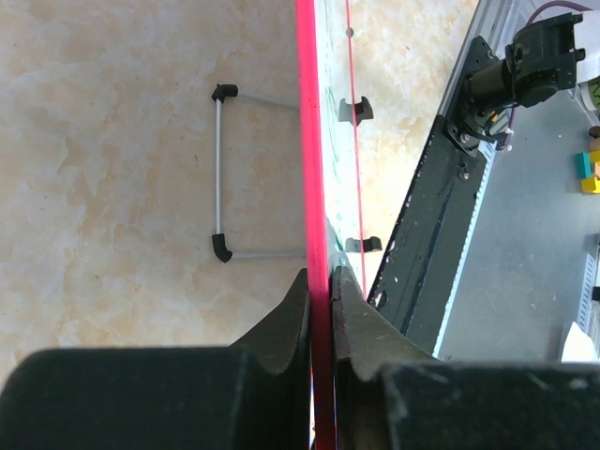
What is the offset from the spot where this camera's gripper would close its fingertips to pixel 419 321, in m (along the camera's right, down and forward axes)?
(0.134, 0.095, 0.326)

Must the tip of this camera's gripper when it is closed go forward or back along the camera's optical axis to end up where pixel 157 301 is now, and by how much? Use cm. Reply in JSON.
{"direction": "forward", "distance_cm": 17.3}

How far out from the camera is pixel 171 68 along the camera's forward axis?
34.7cm

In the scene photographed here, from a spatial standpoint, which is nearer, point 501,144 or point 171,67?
point 171,67

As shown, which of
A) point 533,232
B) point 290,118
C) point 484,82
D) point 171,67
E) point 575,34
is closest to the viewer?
point 171,67

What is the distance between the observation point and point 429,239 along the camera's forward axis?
19.89 inches

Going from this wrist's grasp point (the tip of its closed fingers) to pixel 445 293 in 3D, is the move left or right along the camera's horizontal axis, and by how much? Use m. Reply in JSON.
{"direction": "right", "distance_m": 0.178}

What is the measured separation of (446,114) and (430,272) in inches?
8.75

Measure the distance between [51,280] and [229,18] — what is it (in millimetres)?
272

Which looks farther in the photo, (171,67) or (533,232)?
(533,232)

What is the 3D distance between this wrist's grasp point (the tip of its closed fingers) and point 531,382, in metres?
0.12

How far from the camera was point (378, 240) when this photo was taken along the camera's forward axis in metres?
0.42

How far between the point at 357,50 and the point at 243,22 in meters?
0.15

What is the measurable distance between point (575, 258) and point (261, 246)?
2.140ft

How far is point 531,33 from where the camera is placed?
18.57 inches

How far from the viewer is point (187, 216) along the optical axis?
34.2cm

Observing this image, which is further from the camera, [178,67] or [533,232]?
[533,232]

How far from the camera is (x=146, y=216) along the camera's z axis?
32.5cm

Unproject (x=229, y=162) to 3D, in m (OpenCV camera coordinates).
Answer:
(-0.063, -0.056, 0.368)

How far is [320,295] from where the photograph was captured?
11.7 cm

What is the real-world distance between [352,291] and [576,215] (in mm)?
813

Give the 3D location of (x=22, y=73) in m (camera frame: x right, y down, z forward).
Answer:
(-0.191, -0.105, 0.290)

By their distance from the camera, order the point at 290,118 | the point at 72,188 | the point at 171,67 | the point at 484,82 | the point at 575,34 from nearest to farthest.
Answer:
the point at 72,188
the point at 171,67
the point at 290,118
the point at 575,34
the point at 484,82

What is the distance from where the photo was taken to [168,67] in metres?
0.35

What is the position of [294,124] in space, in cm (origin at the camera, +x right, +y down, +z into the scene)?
(-0.5, -10.2, 41.3)

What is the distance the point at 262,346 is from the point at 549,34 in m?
0.54

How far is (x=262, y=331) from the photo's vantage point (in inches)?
3.65
